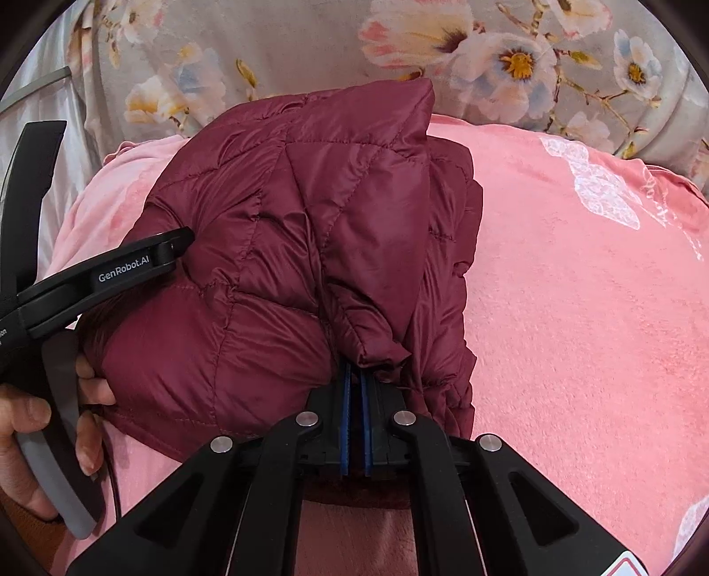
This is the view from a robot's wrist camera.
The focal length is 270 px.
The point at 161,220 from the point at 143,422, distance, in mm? 136 millimeters
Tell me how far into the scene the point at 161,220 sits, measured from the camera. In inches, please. 6.2 inches
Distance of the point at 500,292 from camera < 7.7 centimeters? no
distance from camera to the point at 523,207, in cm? 23.2 centimeters
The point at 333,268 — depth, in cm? 10.5 centimeters
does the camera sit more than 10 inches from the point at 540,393 no
